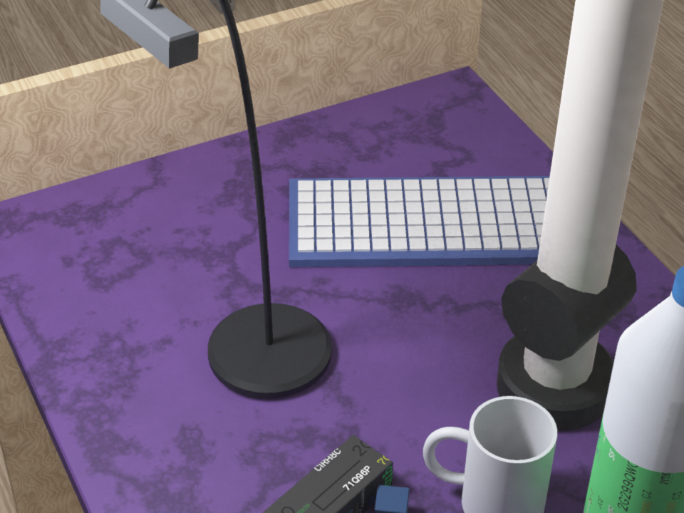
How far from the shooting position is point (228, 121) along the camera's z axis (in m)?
1.56

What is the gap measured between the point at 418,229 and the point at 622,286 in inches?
11.64

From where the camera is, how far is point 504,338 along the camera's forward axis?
1.34 m

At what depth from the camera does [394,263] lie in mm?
1410

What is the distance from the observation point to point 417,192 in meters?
1.48

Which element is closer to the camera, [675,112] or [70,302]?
[70,302]

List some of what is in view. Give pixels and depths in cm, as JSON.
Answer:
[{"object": "mug", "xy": [505, 439], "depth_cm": 118.7}]

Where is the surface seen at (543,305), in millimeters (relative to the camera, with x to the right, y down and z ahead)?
(171, 41, 1169)

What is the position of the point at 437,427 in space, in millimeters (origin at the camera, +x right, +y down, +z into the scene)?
(86, 155, 1257)

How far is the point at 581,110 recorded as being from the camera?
104.4 cm

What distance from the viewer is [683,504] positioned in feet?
3.46

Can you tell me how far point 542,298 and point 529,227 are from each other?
0.912 feet

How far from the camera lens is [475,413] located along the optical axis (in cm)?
114.0

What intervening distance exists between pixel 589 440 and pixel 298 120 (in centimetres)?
54.9

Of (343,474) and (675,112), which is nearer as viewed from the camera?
(343,474)

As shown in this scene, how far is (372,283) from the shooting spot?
4.580 feet

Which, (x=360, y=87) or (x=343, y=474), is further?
(x=360, y=87)

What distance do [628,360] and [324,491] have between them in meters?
0.30
